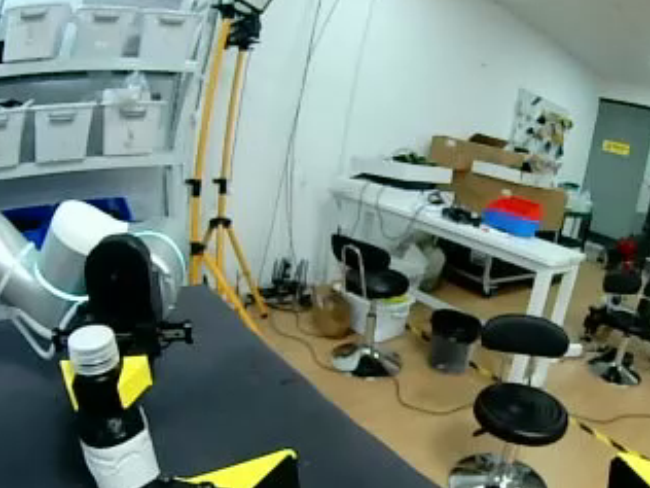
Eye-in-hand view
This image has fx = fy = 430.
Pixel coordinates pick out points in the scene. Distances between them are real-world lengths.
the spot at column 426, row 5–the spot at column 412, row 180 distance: 1.48 m
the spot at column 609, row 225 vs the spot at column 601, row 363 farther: The spot at column 609, row 225
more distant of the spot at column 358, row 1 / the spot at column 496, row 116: The spot at column 496, row 116
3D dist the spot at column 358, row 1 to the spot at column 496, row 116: 1.63 m
